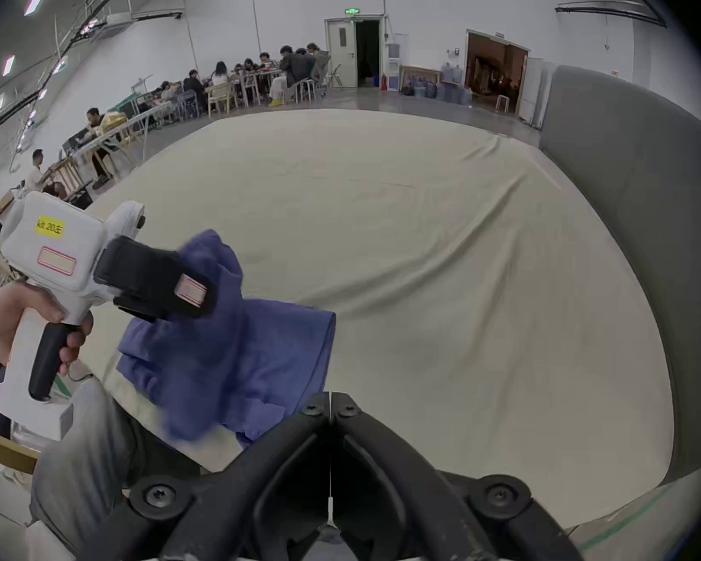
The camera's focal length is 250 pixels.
<question>I need to know which of the spot at pixel (160, 101) and the spot at pixel (356, 204) is farther from the camera.</question>
<answer>the spot at pixel (160, 101)</answer>
<question>Camera distance of the spot at pixel (373, 354)? Answer in m. A rough figure will do.</question>
<answer>0.28 meters</answer>
<question>how much further is the spot at pixel (341, 97) than the spot at pixel (396, 207) from the cam
Answer in m. A rough figure will do.</question>
<answer>3.85 meters</answer>
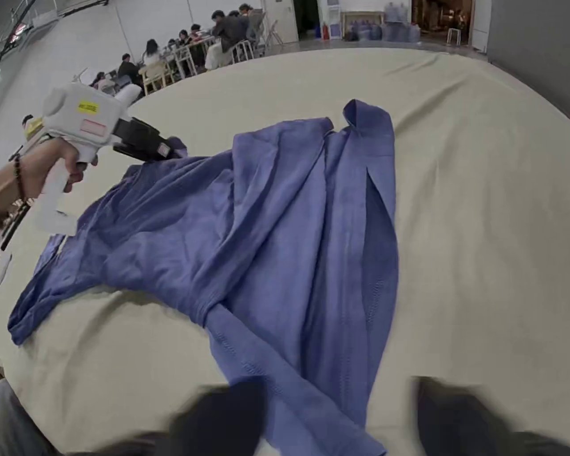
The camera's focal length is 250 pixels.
<question>I need to know which of the spot at pixel (436, 69) and the spot at pixel (139, 399) is farther from the camera.</question>
<answer>the spot at pixel (436, 69)</answer>
<question>Camera distance of the spot at pixel (331, 292)? Answer in m. A rough figure will do.</question>
<answer>0.18 meters</answer>
<question>how much further is the spot at pixel (228, 164) than the spot at pixel (270, 348) from the cam
Answer in m. A rough figure will do.</question>
<answer>0.16 meters</answer>
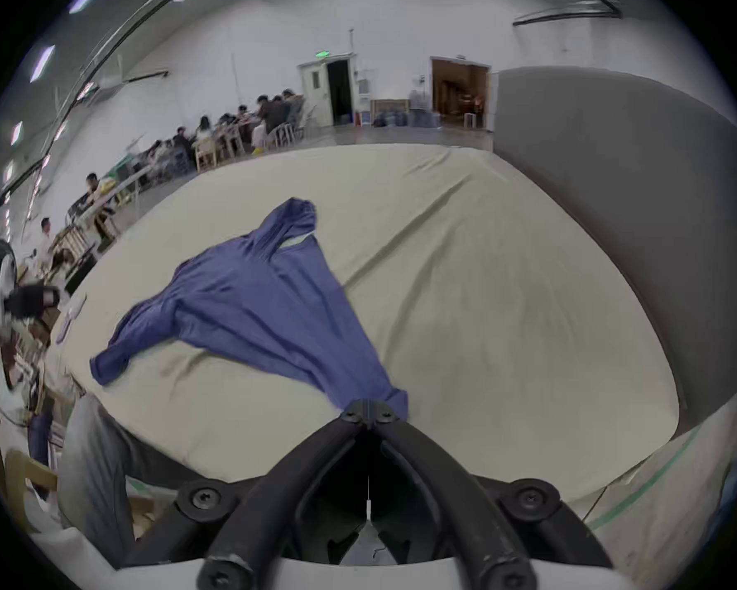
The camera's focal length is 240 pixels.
<question>I need to know which of the spot at pixel (561, 227) and the spot at pixel (534, 372) is farther from the camera.</question>
<answer>the spot at pixel (561, 227)</answer>
<question>Camera distance of the spot at pixel (296, 285)? Answer in m. A rough figure will do.</question>
<answer>0.37 meters</answer>
<question>how much further is the spot at pixel (442, 111) than the spot at pixel (280, 155) from the cam
Answer in m. A rough figure will do.</question>
<answer>4.25 meters</answer>
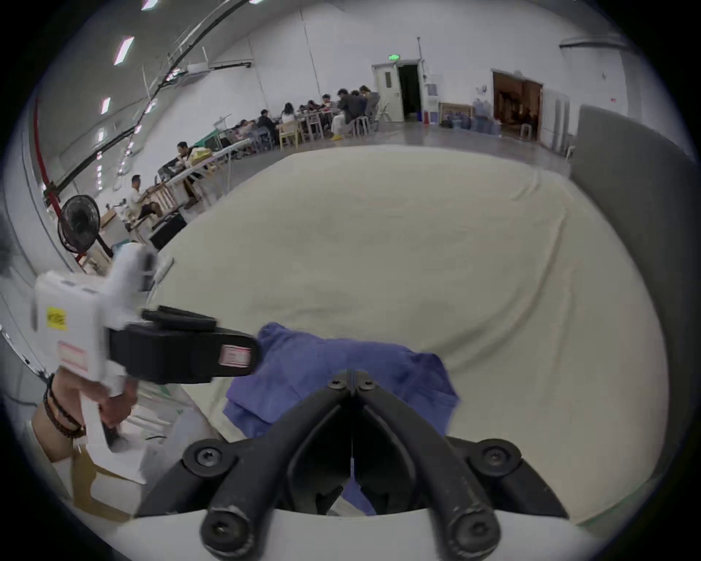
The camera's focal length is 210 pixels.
<question>I need to know which of the spot at pixel (329, 119) and the spot at pixel (353, 142) is farther from the camera.</question>
<answer>the spot at pixel (329, 119)</answer>
<question>Camera distance of the spot at pixel (451, 139)? Answer in m. A rough figure will do.</question>
<answer>3.32 meters</answer>
<question>how much further is the spot at pixel (380, 131) than the spot at pixel (445, 397) from the cam
Answer in m. A rough figure will do.</question>
<answer>4.13 meters</answer>
